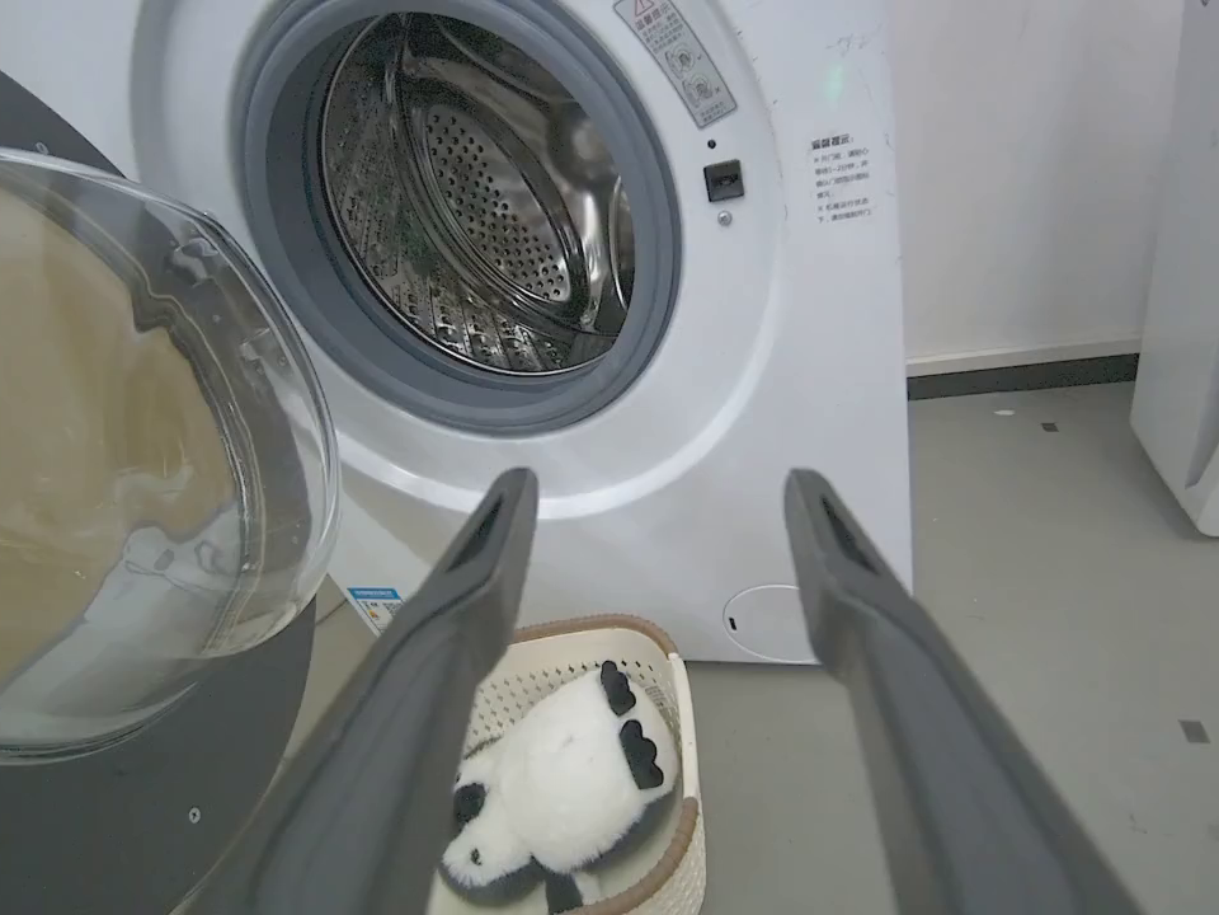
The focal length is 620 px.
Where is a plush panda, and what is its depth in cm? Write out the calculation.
Pixel: (564, 789)
Edge pixels: (494, 743), (628, 852)
Apparent span = sqrt((628 - 494)^2 + (852 - 743)^2) = 173 px
Real span ≈ 13.9 cm
Distance = focal length * real span / apparent span = 620 * 13.9 / 173 = 49.8 cm
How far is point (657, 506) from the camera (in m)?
0.53
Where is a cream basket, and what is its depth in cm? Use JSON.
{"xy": [654, 885], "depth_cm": 37.2}
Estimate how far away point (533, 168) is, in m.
0.77
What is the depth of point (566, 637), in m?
0.56
